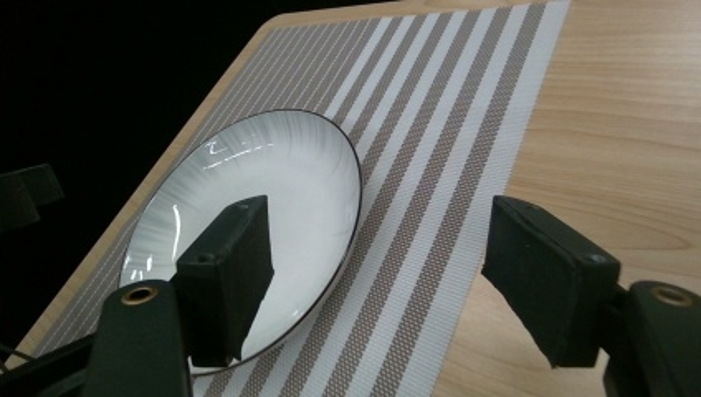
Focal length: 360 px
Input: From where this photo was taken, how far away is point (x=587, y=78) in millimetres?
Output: 207
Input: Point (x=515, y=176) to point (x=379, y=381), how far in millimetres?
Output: 127
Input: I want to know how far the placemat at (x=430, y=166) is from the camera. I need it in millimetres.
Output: 220
